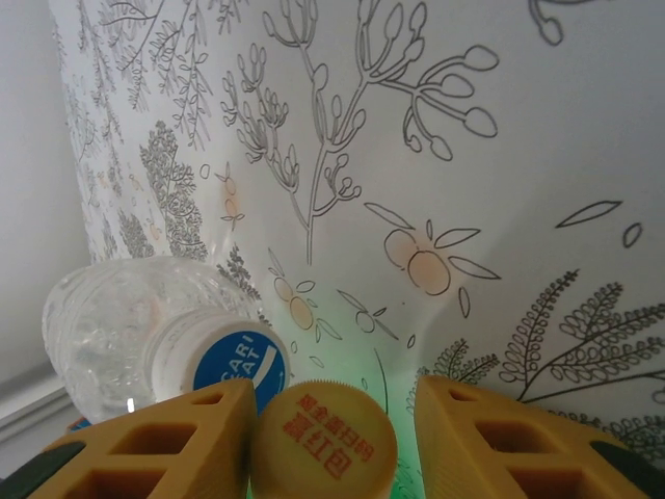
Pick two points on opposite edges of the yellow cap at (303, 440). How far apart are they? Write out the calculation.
Physical size ≈ 2.8 cm
Endpoints: (253, 440), (395, 440)
Apparent size = 395 - 253 = 142 px
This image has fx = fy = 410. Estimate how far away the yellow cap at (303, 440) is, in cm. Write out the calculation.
Depth = focal length × physical size / apparent size = 410 × 2.8 / 142 = 8.1 cm
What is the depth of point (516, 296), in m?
0.073
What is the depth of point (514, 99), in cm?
6.1
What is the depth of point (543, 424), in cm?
6.9
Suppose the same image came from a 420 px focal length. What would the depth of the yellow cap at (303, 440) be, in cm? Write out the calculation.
Depth = focal length × physical size / apparent size = 420 × 2.8 / 142 = 8.3 cm
